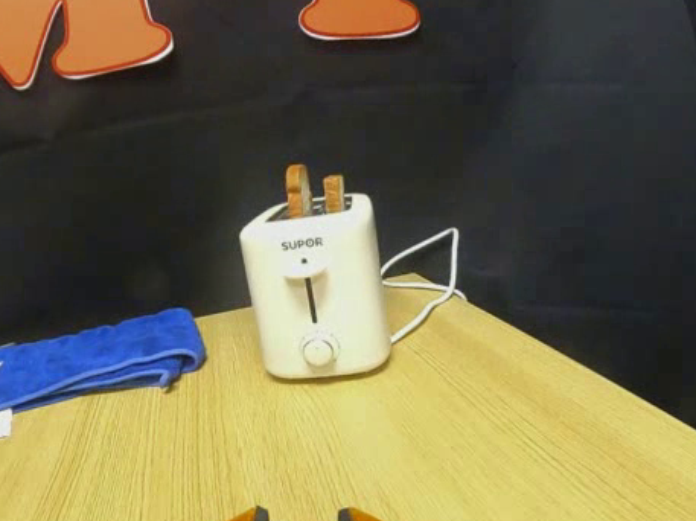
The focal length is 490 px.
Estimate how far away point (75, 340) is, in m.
0.594
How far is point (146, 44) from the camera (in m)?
0.508
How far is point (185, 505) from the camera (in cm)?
30.4
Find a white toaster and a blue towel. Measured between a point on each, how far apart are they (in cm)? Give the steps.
White toaster: at (309, 252), depth ~ 42.0 cm
Blue towel: at (133, 354), depth ~ 53.4 cm
Difference across the image ~ 23.0 cm
Depth difference = 53.4 - 42.0 = 11.4 cm
Total distance = sqrt(difference across the image**2 + depth difference**2) = sqrt(23.0**2 + 11.4**2) = 25.7 cm
